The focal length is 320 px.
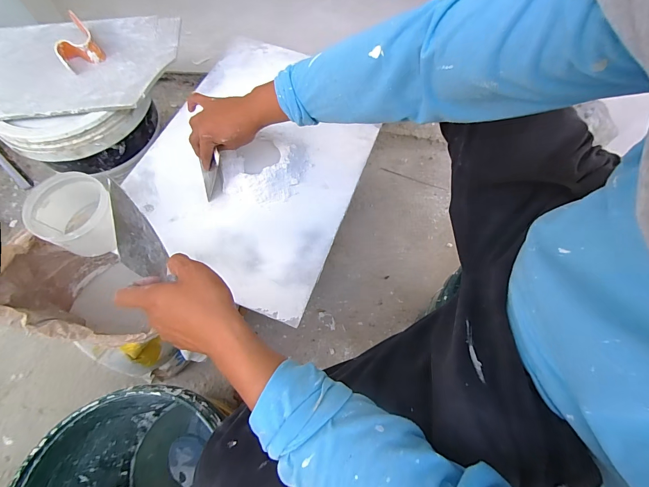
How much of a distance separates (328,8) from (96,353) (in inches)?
51.65

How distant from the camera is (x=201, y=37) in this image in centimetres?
107.2

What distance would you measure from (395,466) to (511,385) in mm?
139

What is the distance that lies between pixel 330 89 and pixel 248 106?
5.67 inches

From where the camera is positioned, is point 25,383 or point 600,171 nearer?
point 600,171

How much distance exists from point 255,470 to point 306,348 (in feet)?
1.744

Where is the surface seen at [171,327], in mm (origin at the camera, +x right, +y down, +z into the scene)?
(-152, 83, 317)

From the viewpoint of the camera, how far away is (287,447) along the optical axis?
0.844 feet

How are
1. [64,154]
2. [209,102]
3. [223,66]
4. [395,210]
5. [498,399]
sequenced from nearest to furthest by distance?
1. [498,399]
2. [209,102]
3. [64,154]
4. [223,66]
5. [395,210]

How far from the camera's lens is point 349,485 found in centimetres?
23.6

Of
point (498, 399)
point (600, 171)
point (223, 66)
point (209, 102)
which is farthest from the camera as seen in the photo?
point (223, 66)

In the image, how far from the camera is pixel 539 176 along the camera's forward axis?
0.424m

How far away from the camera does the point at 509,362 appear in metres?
0.313

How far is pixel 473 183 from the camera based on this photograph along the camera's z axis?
50.2 centimetres

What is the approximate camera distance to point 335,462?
24.3 centimetres

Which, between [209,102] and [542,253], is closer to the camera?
[542,253]

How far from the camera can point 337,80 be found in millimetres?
384

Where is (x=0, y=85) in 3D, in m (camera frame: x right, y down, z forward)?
(-0.640, -0.313, 0.631)

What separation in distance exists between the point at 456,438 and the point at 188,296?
0.275 meters

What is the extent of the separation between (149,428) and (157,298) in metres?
0.572

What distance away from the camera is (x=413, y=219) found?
3.169 feet

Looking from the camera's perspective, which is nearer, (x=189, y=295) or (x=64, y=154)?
(x=189, y=295)

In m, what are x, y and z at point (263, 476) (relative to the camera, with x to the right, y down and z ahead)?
(-0.054, 0.208, 0.285)
